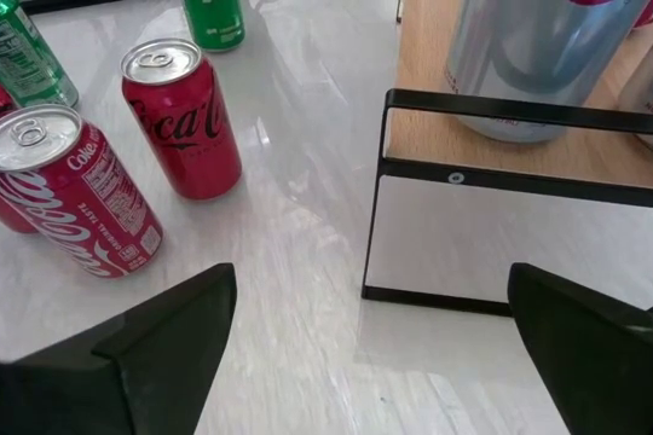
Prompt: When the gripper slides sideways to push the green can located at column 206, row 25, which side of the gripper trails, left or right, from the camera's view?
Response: right

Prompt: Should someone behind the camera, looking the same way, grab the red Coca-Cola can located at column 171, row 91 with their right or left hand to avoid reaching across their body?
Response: left

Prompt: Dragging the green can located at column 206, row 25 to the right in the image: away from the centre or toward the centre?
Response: toward the centre

